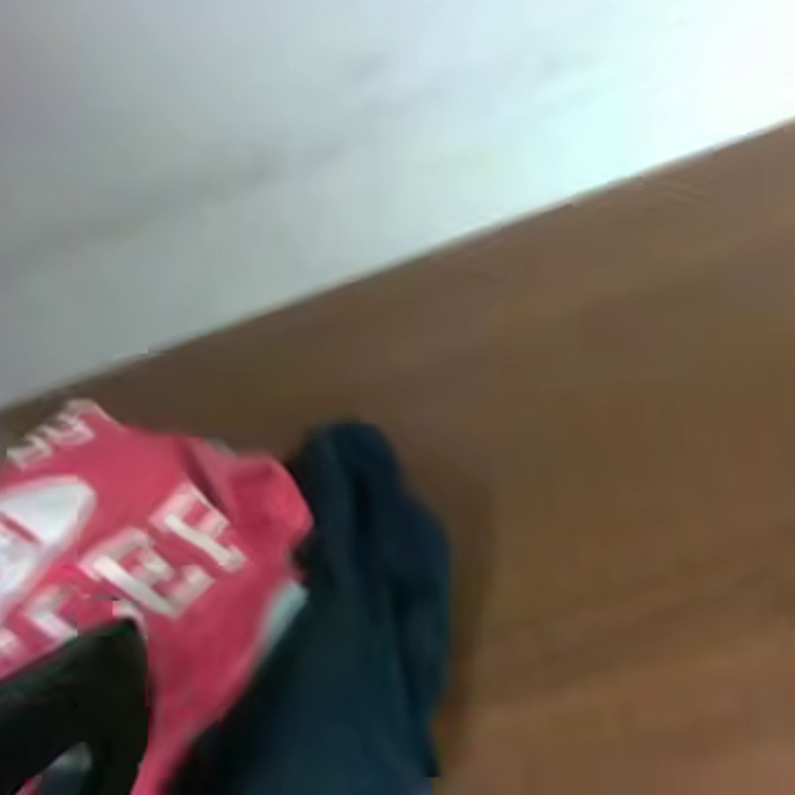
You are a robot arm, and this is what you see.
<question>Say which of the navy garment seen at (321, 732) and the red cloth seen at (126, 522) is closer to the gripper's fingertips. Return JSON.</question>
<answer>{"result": "navy garment"}</answer>
